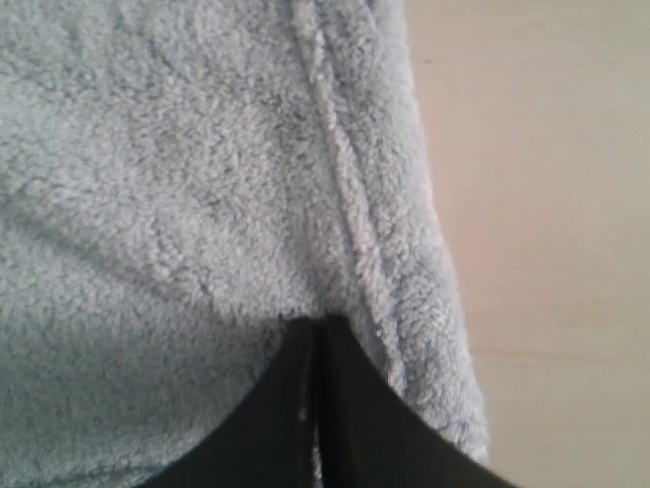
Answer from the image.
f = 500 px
Guess how far the towel located at [184, 153] is from the lens.
Roughly 10.5 cm
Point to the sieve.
The camera can't see the sieve from here.
